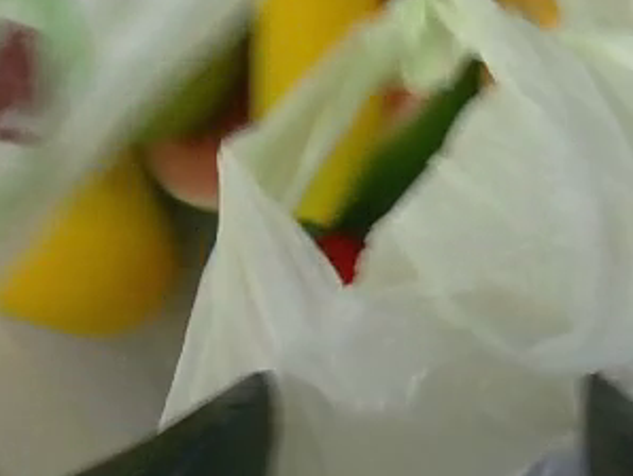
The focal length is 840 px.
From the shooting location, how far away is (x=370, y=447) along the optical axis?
15.0 centimetres

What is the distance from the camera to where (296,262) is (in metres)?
0.15

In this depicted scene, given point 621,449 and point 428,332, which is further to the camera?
point 428,332

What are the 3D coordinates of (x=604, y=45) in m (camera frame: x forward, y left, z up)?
(0.147, -0.052, 0.035)

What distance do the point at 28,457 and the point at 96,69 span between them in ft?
0.86

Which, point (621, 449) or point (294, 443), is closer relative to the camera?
point (621, 449)

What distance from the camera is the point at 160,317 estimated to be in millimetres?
342

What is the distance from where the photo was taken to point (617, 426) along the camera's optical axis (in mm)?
113

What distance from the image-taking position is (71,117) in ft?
0.58

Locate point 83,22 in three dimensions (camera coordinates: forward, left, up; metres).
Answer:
(0.170, 0.043, 0.041)

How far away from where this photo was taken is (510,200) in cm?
14.6

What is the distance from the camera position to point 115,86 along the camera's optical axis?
17.3 cm

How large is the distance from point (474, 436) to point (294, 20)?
12.8cm

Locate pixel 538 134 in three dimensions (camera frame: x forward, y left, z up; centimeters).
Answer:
(14.4, -3.9, 1.8)

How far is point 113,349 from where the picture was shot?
359 mm

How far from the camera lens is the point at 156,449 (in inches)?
4.36

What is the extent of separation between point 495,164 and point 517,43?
2.2cm

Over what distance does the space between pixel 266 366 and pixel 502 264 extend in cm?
4.6

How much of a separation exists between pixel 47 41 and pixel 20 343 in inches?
9.16

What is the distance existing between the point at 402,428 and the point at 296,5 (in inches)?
5.02
